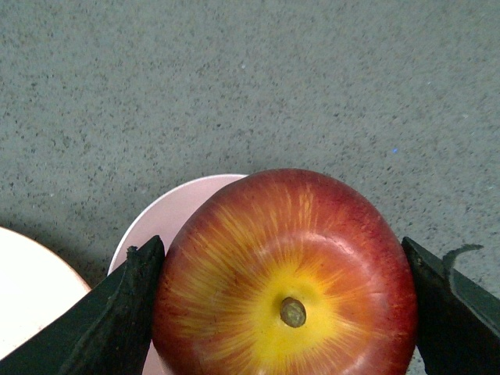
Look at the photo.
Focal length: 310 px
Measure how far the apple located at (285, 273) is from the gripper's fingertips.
28 mm

